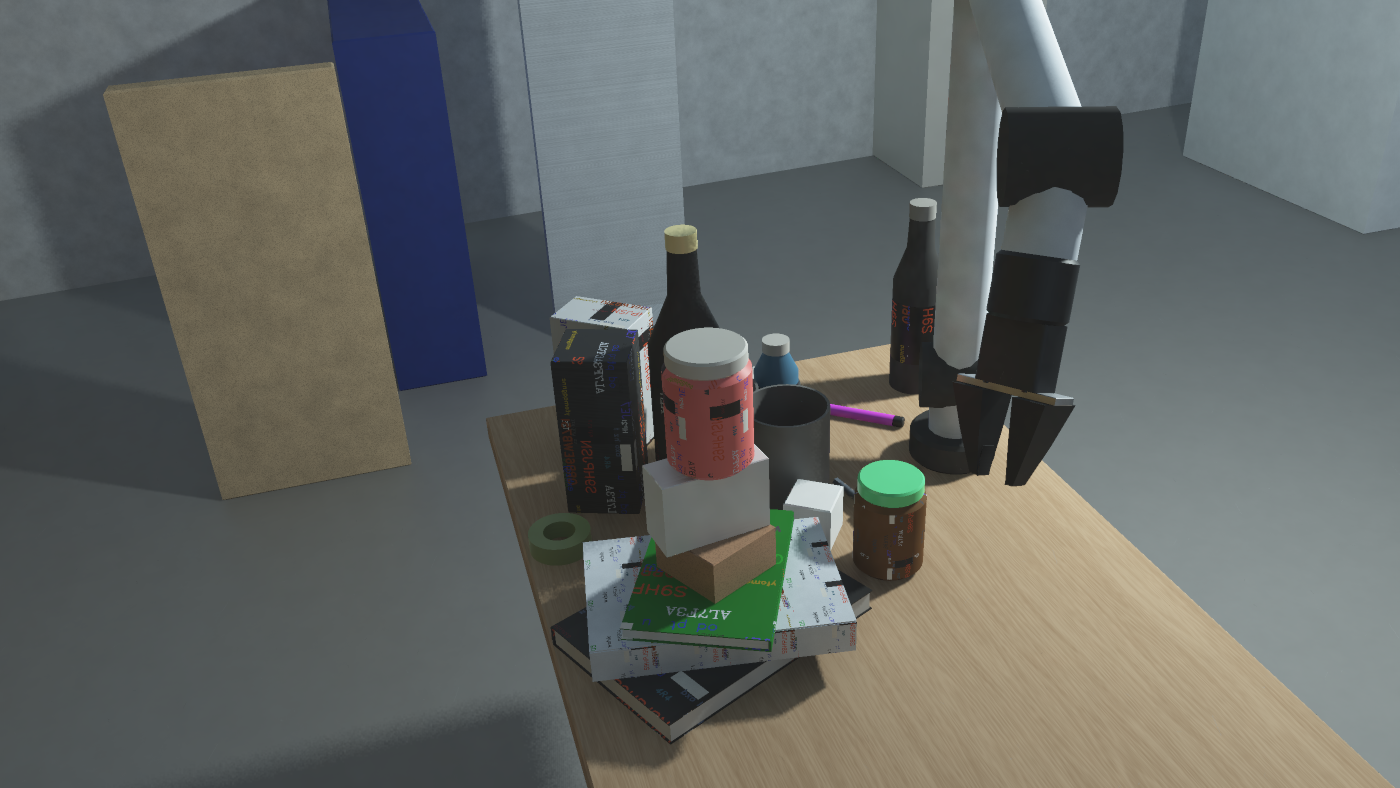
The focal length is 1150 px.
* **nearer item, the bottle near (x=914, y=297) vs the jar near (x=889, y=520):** The jar.
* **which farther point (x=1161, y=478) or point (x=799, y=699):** Point (x=1161, y=478).
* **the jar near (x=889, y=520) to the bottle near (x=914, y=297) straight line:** 37.1 cm.
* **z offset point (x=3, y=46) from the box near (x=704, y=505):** 210.8 cm.
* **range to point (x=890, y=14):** 381.0 cm.
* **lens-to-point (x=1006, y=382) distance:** 84.0 cm.
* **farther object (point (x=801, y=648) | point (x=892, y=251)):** Point (x=892, y=251).
